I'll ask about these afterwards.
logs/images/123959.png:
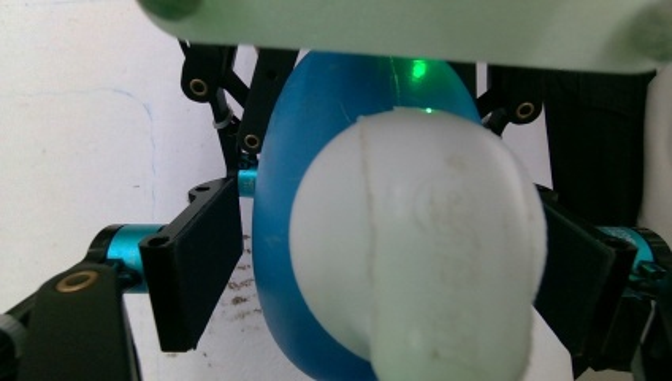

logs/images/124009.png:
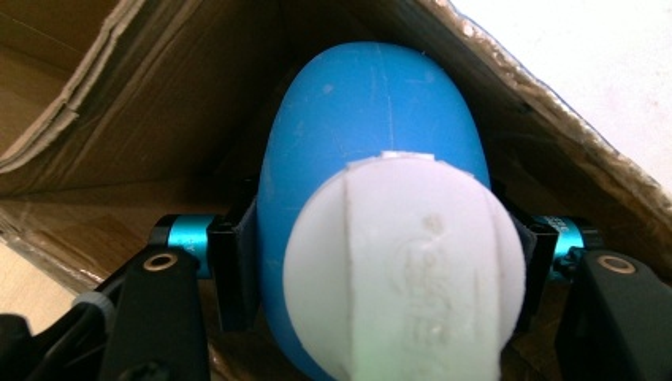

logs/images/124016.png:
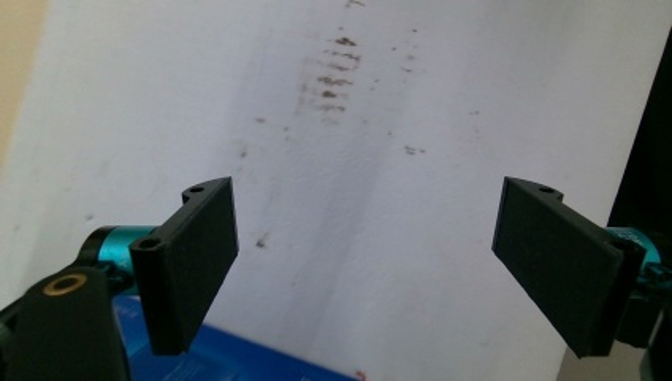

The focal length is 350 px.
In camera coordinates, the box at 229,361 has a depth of 26.9 centimeters.
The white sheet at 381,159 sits 28.1 centimeters from the camera.
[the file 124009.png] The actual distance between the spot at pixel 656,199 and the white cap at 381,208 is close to 6.0 centimeters.
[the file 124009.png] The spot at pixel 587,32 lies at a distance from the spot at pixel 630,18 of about 3.0 centimeters.
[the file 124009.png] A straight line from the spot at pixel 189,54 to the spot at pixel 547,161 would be 10.3 centimeters long.
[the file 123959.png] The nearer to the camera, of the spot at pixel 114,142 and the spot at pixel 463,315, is the spot at pixel 463,315.
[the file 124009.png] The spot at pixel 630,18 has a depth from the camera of 23.3 centimeters.
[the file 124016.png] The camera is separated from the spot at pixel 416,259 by 28.0 centimeters.
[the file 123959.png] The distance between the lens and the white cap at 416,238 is 5.3 centimeters.
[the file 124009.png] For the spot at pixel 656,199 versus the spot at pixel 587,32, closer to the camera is the spot at pixel 656,199.
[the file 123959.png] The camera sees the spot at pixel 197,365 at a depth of 25.0 centimeters.
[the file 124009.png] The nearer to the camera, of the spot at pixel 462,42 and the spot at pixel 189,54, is the spot at pixel 462,42.
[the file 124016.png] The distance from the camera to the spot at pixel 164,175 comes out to 29.8 centimeters.
